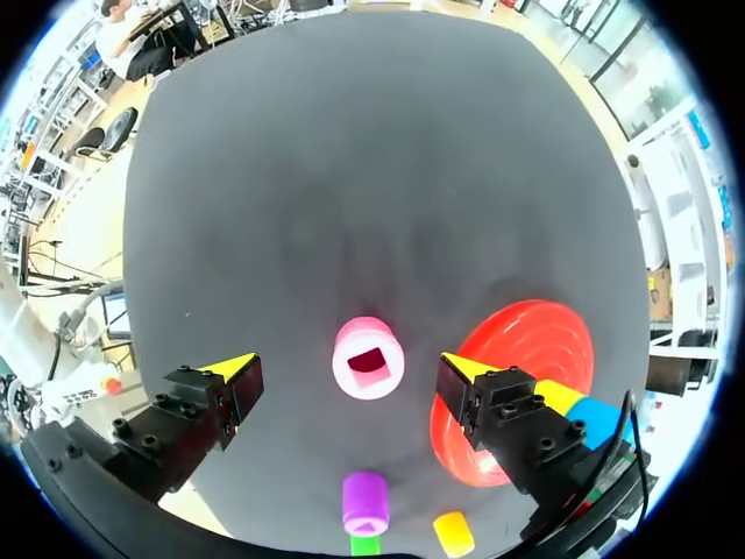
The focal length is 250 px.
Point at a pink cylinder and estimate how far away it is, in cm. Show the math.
Pixel: (369, 360)
Edge pixels: (334, 374), (397, 343)
Size in the image = √((397 − 334)² + (374 − 343)²) = 70 px
Real size ≈ 3.2 cm
Distance from the camera = focal length × real size ÷ size in the image = 250 × 3.2 ÷ 70 = 11.4 cm
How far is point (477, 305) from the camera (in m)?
0.160
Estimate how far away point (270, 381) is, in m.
0.156
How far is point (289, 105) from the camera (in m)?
0.180
